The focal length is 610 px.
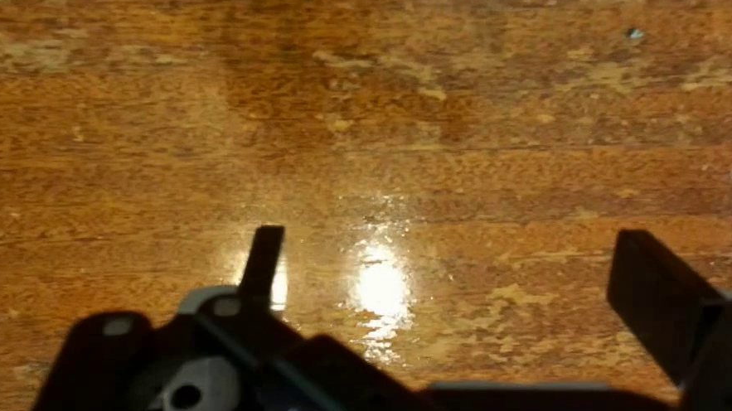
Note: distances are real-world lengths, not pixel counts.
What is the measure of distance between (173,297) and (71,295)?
0.134 feet

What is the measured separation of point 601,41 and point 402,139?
0.083m

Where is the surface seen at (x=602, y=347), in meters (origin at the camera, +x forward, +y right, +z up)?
(0.282, 0.106, -0.064)

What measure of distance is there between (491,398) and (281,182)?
0.507ft

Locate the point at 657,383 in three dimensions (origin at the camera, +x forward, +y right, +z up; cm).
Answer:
(29.4, 13.5, -8.2)

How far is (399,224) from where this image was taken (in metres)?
0.248

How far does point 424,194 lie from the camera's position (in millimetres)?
245

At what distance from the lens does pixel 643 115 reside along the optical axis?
9.64 inches

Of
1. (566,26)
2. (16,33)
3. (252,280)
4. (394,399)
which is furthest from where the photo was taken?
(566,26)

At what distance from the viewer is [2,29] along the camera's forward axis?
204mm

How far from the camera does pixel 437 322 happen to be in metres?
0.267

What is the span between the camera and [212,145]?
0.746 ft

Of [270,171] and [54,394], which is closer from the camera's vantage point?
[54,394]

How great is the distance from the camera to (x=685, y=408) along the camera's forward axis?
84mm

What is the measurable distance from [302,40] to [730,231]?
19.8cm

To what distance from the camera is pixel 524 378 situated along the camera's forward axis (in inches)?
11.16

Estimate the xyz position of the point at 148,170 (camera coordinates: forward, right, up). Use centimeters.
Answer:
(22.8, -8.3, 1.3)

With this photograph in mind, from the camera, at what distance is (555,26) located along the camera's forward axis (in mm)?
228

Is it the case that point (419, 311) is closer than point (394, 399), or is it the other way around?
point (394, 399)

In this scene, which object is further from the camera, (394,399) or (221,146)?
(221,146)

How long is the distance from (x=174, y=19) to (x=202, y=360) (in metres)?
0.142

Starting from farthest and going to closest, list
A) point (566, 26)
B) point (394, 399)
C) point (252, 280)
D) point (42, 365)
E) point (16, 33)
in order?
point (42, 365) > point (566, 26) > point (16, 33) > point (252, 280) > point (394, 399)

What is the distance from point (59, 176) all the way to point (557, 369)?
8.97 inches
